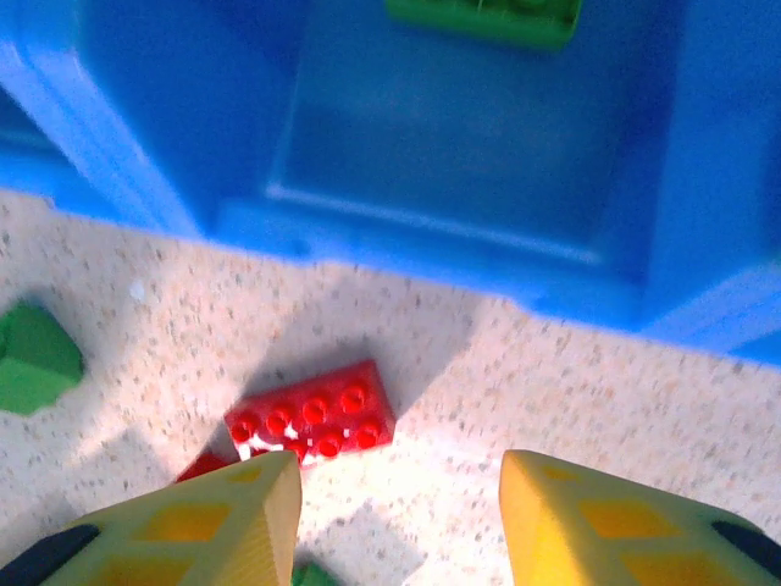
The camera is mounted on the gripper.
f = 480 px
> If you crop this photo from the bottom edge upward, is the green brick at pixel (482, 18) the last of the two to be cut away, compared with the red brick at pixel (314, 416)?
yes
> With a barrier placed midway between the green brick at pixel (482, 18) and the red brick at pixel (314, 416), which side of it in the image, left or right, would the arm reach to grab the green brick at pixel (482, 18)?
right
